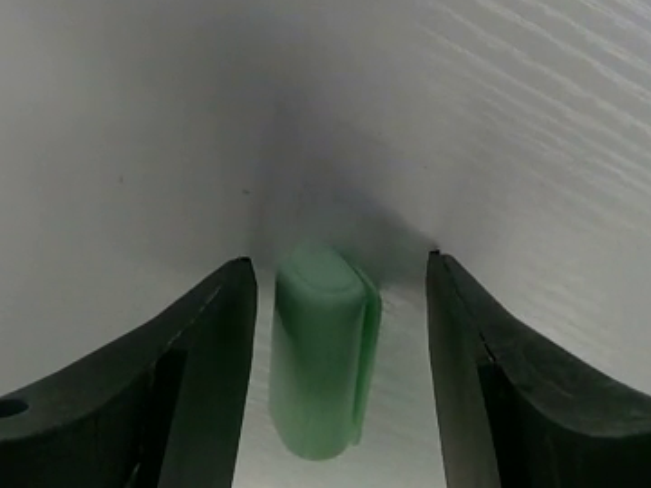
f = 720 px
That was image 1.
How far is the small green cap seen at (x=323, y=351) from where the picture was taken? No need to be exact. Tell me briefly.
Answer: Roughly 145 millimetres.
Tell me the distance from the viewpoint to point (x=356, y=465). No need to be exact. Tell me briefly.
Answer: Its depth is about 178 millimetres.
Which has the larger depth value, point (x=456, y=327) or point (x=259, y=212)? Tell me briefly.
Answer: The farther one is point (x=259, y=212).
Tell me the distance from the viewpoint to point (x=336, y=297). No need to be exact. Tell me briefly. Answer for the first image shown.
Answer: Looks like 138 millimetres.
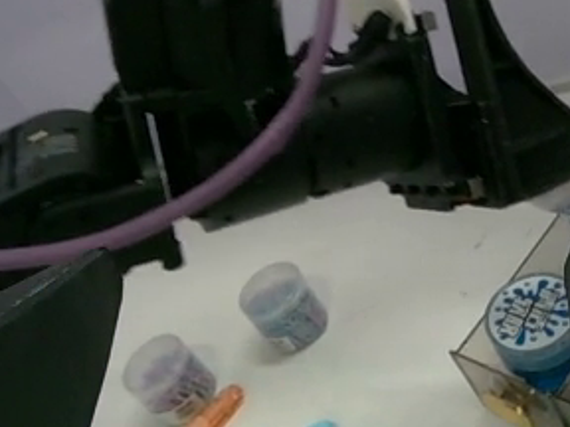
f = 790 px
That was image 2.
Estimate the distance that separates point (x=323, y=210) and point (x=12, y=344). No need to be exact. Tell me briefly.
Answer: About 692 millimetres.
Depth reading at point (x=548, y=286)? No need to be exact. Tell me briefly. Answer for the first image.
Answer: 150 millimetres from the camera.
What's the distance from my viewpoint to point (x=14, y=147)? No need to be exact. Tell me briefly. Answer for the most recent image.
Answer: The camera is 337 millimetres from point (x=14, y=147).
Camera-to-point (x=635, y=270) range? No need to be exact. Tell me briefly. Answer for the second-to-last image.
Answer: About 146 millimetres from the camera.
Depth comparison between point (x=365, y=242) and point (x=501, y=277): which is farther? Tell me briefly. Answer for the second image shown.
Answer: Point (x=365, y=242), it's more distant.
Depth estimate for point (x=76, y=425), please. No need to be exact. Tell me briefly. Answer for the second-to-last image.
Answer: I'd say 69 millimetres.
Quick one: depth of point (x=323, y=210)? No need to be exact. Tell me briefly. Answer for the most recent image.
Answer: Maybe 799 millimetres.
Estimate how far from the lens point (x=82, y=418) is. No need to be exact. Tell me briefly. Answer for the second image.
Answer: Roughly 136 millimetres from the viewpoint.
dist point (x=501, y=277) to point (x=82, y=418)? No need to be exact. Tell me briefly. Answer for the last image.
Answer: Around 519 millimetres, point to point.
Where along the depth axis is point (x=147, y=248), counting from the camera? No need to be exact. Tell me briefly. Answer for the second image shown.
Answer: Estimated at 322 millimetres.
